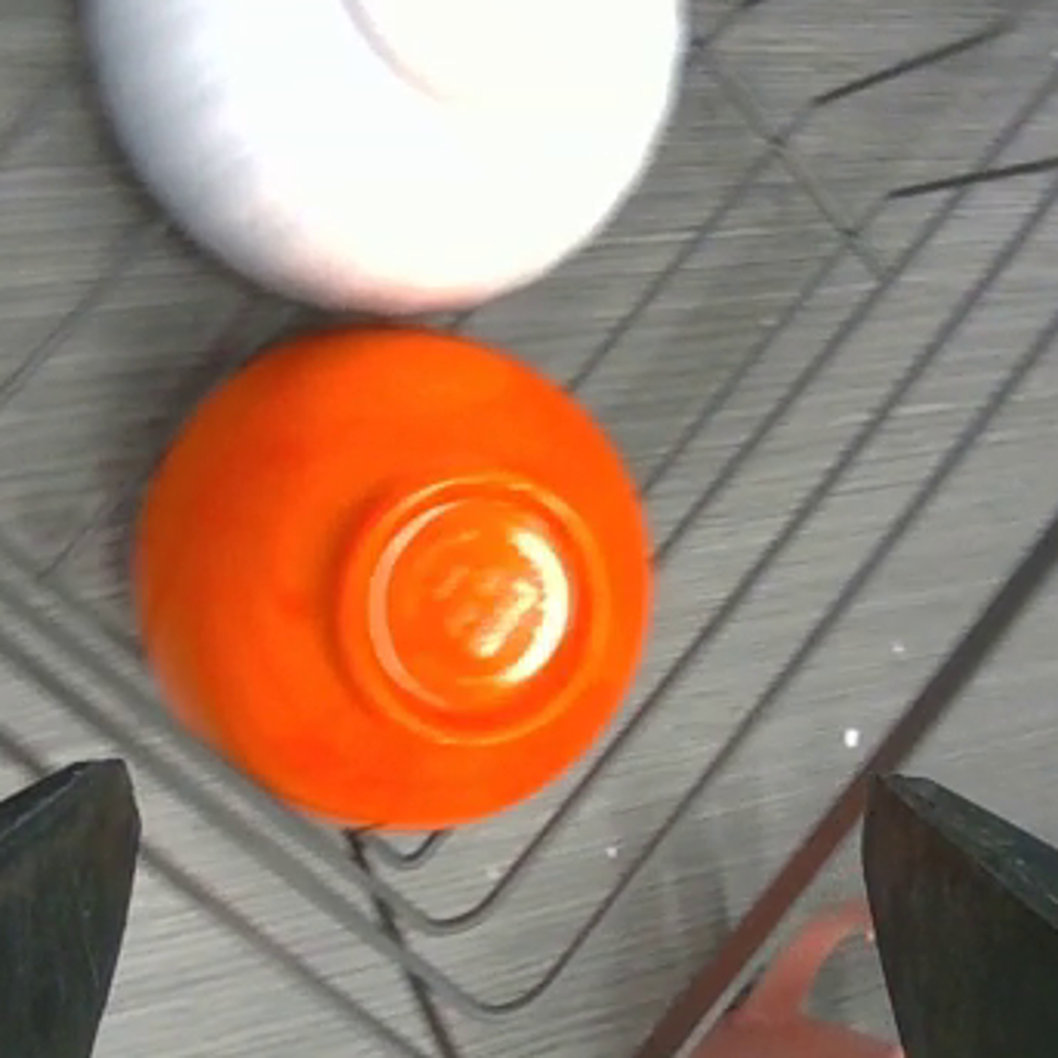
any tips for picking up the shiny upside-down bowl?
Grip it gently by the raised foot ring, since the glossy curved sides could slip.
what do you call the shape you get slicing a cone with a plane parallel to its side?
It's a parabola.
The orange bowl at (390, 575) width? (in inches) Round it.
About 4 inches across.
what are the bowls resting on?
a wire rack
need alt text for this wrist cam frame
An overturned orange bowl and a white one sit on a wire rack over a brushed metal surface, with dark gripper tips at the lower edges.
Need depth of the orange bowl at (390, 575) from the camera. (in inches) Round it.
Looks like 9 inches.
